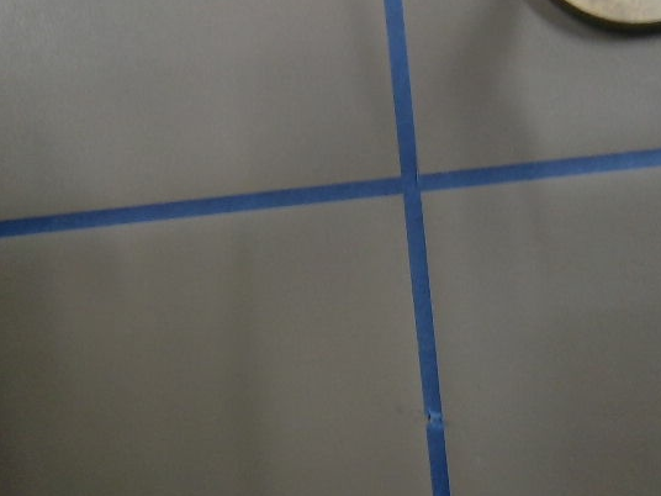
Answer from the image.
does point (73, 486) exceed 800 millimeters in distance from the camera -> no
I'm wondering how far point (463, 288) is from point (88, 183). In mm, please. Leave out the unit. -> 220
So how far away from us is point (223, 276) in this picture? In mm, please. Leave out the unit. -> 324
